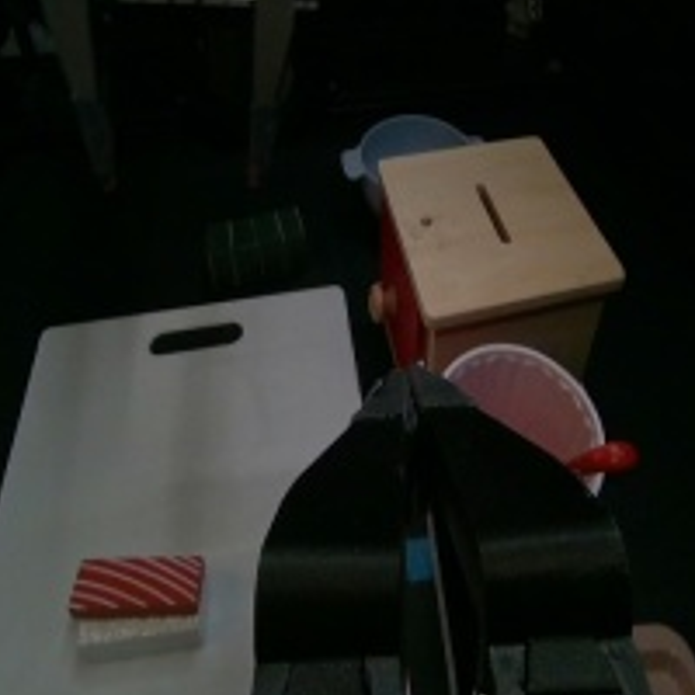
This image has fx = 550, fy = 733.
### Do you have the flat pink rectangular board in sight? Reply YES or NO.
NO

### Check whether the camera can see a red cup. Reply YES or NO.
YES

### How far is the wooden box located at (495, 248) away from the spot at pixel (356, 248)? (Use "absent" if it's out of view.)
8.0 inches

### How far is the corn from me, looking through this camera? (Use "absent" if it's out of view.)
absent

